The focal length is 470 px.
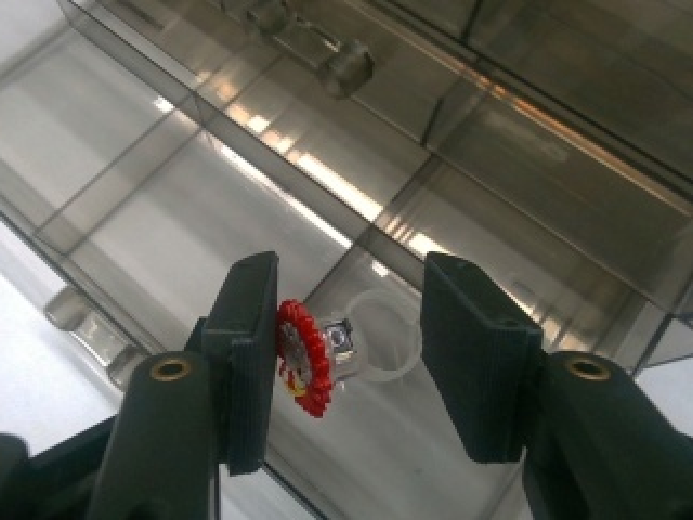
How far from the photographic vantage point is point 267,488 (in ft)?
0.416

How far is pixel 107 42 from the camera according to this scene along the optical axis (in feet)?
0.573

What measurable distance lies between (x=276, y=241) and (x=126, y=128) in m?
0.070

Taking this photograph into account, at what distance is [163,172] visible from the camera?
157 millimetres

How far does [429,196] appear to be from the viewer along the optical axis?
163 millimetres

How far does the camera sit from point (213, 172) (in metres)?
0.159

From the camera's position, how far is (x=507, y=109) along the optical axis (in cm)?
10.0

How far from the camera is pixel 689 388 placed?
0.493ft

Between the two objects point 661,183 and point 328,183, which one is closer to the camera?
point 661,183

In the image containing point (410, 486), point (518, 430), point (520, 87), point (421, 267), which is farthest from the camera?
point (421, 267)

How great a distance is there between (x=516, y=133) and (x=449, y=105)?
0.016 m

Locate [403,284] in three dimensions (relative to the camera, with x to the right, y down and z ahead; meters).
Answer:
(0.018, 0.008, 0.152)

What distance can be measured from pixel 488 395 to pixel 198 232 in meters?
0.109

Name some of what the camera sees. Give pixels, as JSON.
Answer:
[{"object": "red-rimmed ring", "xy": [308, 358]}]

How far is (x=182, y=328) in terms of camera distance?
0.139 m

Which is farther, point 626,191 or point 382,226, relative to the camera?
point 382,226

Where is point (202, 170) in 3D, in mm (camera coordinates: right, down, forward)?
(-50, -31, 159)

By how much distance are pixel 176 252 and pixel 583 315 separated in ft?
0.421
